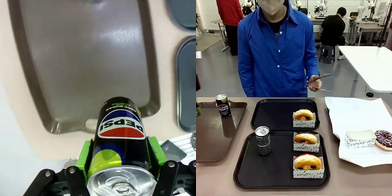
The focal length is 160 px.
Report the depth value at pixel <32, 150>. In mm, please. Use a full sentence. The range from the camera to pixel <32, 150> is 459 mm.
How far does the camera sit from pixel <44, 95> in mm? Use a full sentence. Looking through the camera, pixel <44, 95> is about 380 mm away.
Quick sanity check: pixel <172, 81> more than 200 mm out from the camera? Yes
What's the length of the vector from pixel <176, 140> to the Pepsi can at <120, 131> in mm? Use a full sentence. From pixel <176, 140> to the Pepsi can at <120, 131> it is 599 mm.
Which of these is closer to the viewer: pixel <3, 34> or the Pepsi can at <120, 131>? Use a full sentence. The nearer to the camera, of pixel <3, 34> and the Pepsi can at <120, 131>, is the Pepsi can at <120, 131>.
Camera distance of pixel <133, 13> in mm? Use a full sentence. From the viewpoint of this photo, pixel <133, 13> is 303 mm away.
Is pixel <161, 63> less than 190 mm from the camera? No
distance from camera to pixel <176, 140> in mm? Use a full sentence. The camera sees pixel <176, 140> at a depth of 612 mm.
